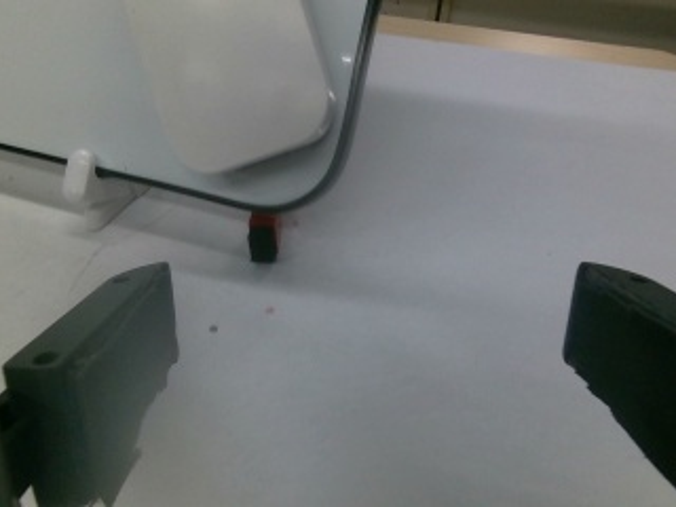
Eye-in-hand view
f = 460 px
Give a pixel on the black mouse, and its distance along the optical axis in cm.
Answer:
I don't see the black mouse anywhere in the frame.
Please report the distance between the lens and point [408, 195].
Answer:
I'd say 22.7 cm.
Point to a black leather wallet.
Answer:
I don't see a black leather wallet.
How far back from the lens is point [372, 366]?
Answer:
Point [372, 366] sits about 16.3 cm away.
